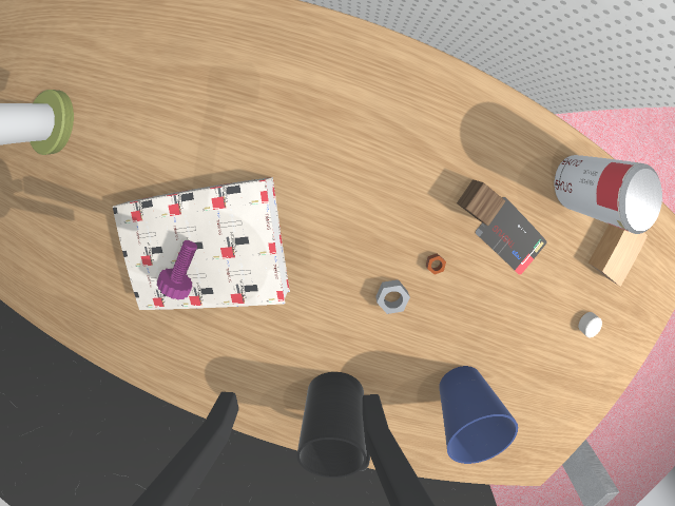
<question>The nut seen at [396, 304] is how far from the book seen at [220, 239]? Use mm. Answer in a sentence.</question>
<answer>The distance from the book seen at [220, 239] to the nut seen at [396, 304] is 203 mm.</answer>
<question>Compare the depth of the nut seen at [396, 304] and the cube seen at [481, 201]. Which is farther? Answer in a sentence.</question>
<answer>Of the nut seen at [396, 304] and the cube seen at [481, 201], the one sitting further away is the nut.</answer>
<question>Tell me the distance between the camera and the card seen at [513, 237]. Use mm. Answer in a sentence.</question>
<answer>Along the camera's viewing axis, the card seen at [513, 237] is 354 mm out.</answer>
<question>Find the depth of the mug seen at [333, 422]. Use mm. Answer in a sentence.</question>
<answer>In this image, the depth of the mug seen at [333, 422] is roughly 329 mm.</answer>
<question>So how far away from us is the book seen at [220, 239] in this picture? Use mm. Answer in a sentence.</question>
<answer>In camera coordinates, the book seen at [220, 239] has a depth of 334 mm.</answer>
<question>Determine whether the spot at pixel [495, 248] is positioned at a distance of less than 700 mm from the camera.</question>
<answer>yes</answer>
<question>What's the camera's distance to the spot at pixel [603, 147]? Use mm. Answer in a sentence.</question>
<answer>In this image, the depth of the spot at pixel [603, 147] is roughly 1088 mm.</answer>
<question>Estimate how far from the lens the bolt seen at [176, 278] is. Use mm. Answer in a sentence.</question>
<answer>The camera sees the bolt seen at [176, 278] at a depth of 322 mm.</answer>
